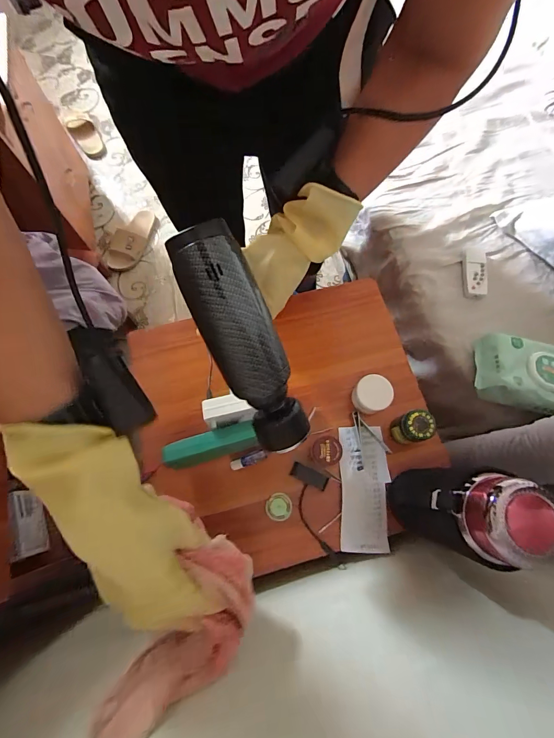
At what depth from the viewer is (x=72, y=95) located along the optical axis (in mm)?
1473

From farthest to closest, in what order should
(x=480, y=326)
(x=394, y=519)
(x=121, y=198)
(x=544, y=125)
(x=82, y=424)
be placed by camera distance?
(x=121, y=198) > (x=544, y=125) > (x=480, y=326) > (x=394, y=519) > (x=82, y=424)

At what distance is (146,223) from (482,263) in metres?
1.08

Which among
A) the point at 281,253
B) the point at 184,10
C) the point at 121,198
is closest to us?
the point at 184,10

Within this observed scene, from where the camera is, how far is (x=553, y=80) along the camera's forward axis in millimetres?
786

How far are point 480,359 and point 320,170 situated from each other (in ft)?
1.30

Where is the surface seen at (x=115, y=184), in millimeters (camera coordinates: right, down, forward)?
(-621, -713, 1311)

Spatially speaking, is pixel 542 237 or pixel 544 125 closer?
pixel 542 237

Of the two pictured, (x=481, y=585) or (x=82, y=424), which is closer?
(x=82, y=424)

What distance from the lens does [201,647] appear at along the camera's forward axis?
363mm

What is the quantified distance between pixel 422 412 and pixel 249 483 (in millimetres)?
263

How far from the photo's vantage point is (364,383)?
1.678 feet

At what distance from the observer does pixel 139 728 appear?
12.21 inches

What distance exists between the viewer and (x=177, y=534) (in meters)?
0.32

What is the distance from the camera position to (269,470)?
51.5 centimetres

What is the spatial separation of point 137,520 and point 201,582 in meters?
0.08

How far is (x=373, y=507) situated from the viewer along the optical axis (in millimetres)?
497

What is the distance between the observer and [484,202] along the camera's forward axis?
0.70m

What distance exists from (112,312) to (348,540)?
0.67 m

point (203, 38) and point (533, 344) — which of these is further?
point (533, 344)

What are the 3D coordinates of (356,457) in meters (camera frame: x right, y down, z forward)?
(0.118, 0.129, 0.518)

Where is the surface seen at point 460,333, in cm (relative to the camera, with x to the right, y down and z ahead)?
(32.2, -6.3, 60.5)

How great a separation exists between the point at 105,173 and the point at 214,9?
1427mm
